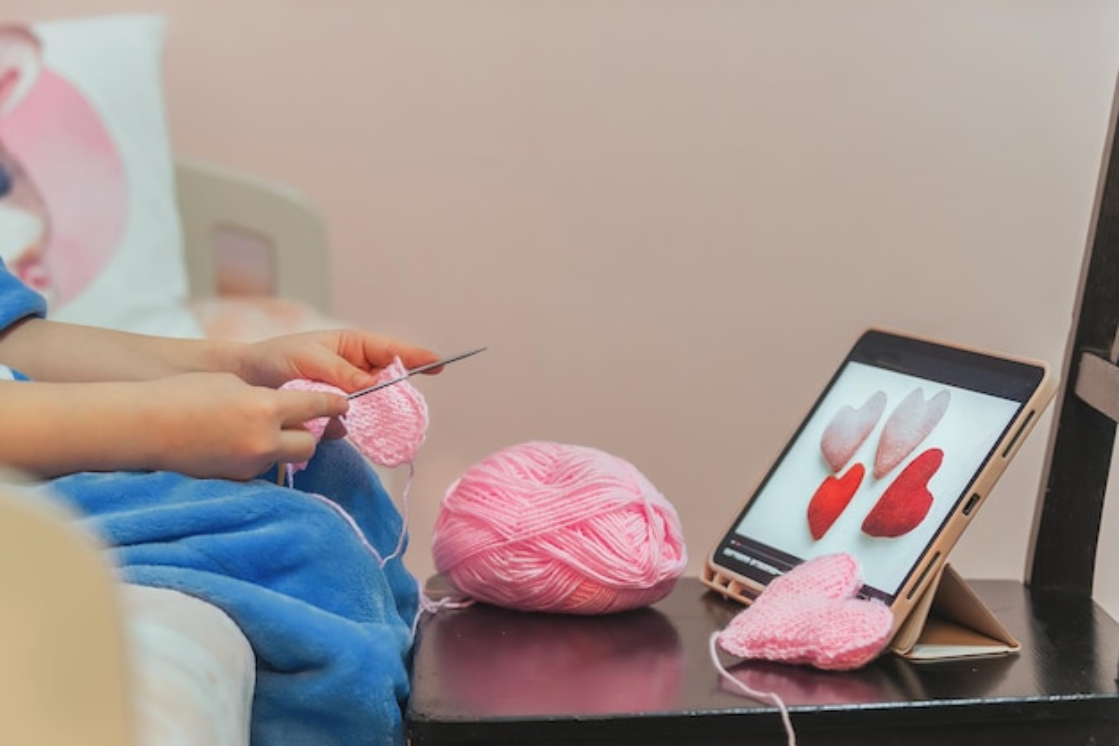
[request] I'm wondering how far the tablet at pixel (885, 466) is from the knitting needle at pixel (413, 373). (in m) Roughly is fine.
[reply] 0.3
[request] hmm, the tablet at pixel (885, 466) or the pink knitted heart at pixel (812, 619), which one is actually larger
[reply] tablet
